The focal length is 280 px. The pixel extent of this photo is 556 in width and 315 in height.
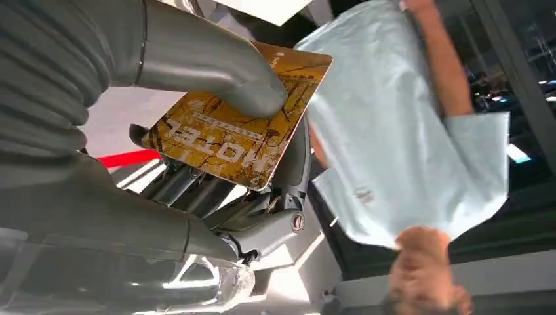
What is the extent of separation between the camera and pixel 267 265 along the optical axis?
330.7 centimetres
